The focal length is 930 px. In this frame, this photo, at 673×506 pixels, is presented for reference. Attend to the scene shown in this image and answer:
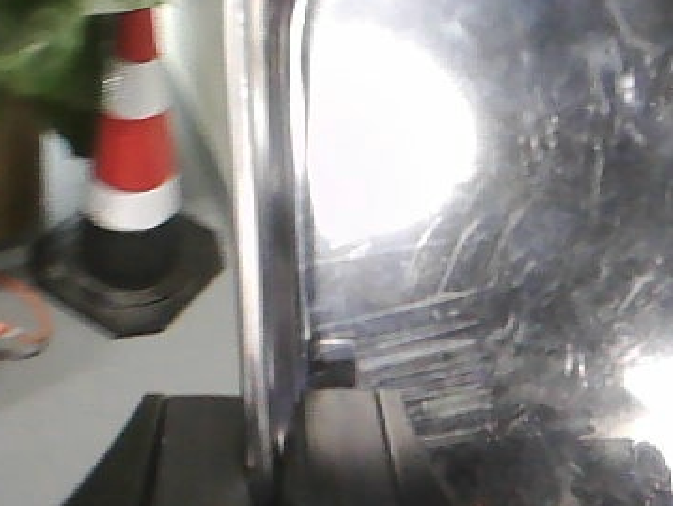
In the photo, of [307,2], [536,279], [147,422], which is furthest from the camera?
[536,279]

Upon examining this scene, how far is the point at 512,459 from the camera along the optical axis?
0.172 meters

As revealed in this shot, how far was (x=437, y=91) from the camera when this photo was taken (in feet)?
0.513

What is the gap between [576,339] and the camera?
6.73 inches

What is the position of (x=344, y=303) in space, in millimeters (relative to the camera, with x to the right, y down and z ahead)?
(1, 9, 160)

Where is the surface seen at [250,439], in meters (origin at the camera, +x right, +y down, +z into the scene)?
(-0.009, 0.020, 0.102)

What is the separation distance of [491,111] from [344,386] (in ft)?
0.176

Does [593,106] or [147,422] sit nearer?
[147,422]

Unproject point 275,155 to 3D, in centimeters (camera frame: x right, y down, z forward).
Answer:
(-0.9, -1.5, 14.0)

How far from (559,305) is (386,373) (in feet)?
0.109

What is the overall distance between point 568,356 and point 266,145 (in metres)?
0.071

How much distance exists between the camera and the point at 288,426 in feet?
0.356

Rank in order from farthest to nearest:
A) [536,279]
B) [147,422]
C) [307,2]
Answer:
[536,279] → [307,2] → [147,422]

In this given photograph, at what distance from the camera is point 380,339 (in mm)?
165

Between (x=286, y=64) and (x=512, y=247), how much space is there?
0.173 ft

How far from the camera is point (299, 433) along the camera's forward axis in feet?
0.341

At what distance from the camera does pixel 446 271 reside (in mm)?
165

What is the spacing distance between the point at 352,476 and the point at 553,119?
9.4 centimetres

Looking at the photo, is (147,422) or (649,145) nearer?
(147,422)

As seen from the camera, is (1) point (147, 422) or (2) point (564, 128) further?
(2) point (564, 128)

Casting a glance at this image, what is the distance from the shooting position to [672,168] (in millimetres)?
169

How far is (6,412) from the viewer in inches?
50.15

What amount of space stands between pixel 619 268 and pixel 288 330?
0.064 meters
